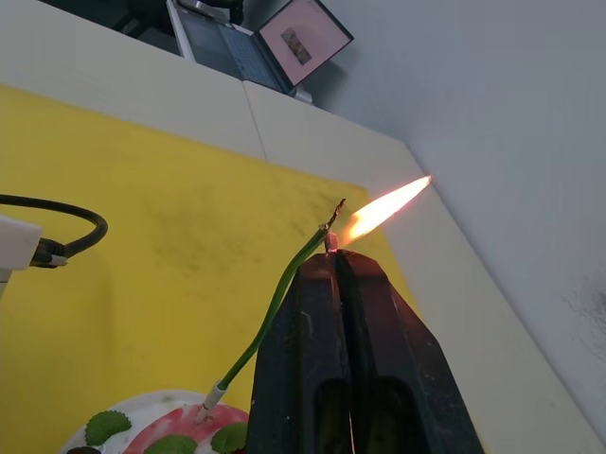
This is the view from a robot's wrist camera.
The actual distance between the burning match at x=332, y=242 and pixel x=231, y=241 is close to 237 millimeters.
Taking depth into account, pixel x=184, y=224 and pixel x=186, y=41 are 808 millimeters apart.
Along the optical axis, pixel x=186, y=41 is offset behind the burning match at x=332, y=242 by 831 millimeters.
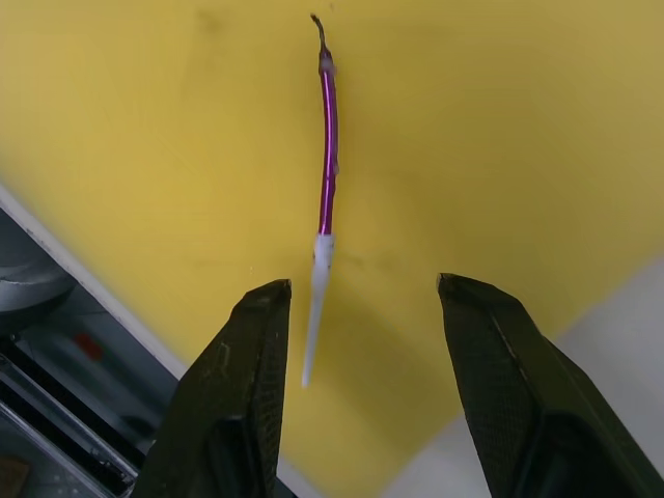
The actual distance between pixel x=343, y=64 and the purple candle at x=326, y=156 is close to 24 millimeters.
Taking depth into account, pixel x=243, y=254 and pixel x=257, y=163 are 27 millimeters apart.
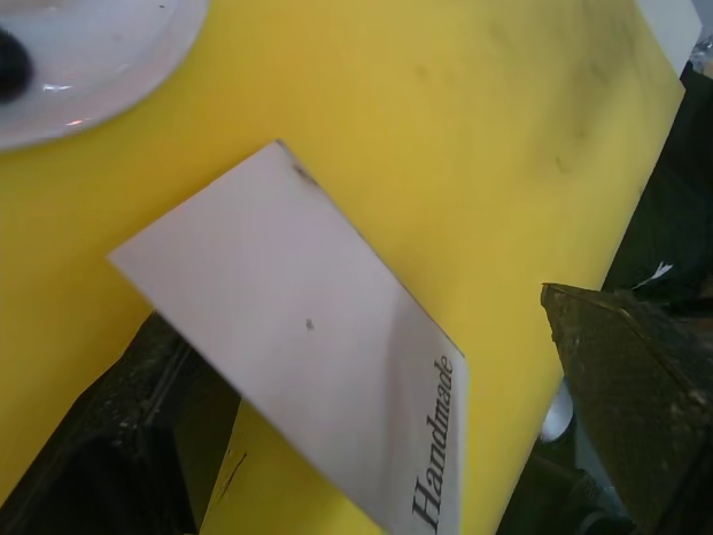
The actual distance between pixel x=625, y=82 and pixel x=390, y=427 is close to 299 millimeters.
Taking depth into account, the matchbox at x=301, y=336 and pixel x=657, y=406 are 56 millimeters apart.
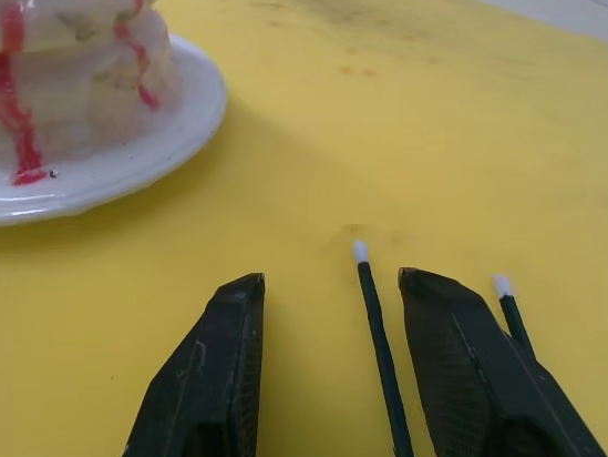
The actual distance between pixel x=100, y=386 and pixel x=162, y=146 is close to 64 millimeters.
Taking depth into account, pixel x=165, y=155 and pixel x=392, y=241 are 68 millimeters apart.
